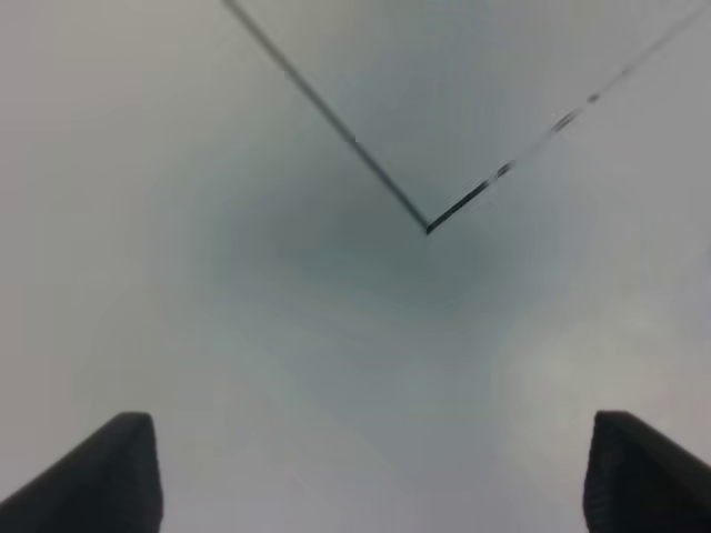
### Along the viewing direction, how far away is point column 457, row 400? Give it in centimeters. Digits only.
30.4

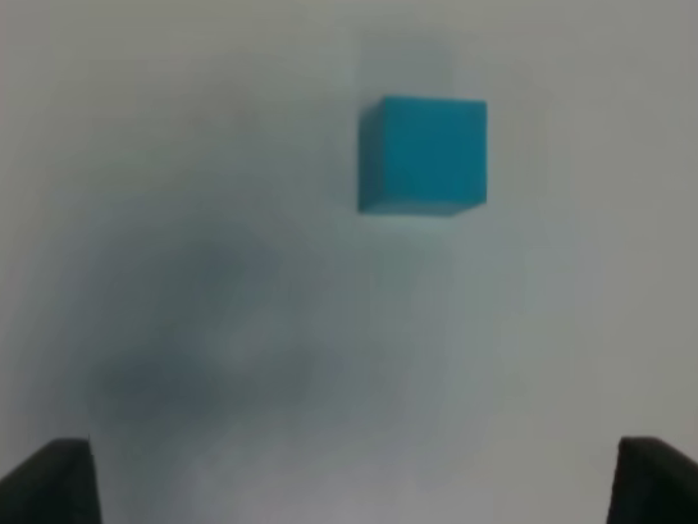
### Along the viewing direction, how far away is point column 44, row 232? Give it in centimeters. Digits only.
25.9

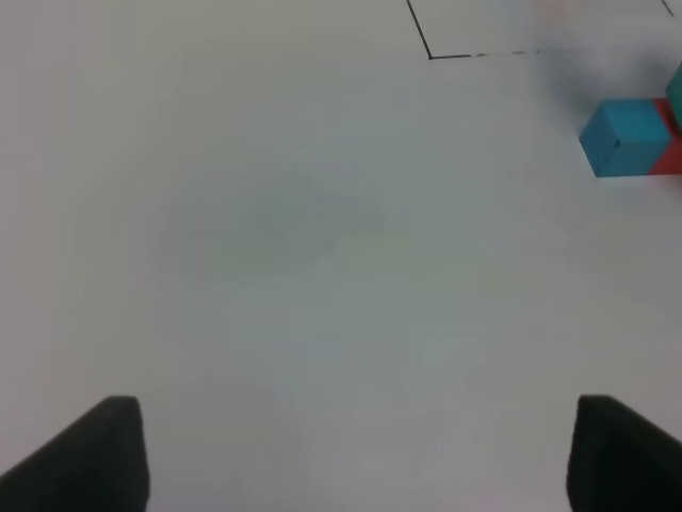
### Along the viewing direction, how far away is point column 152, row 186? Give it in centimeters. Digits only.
39.8

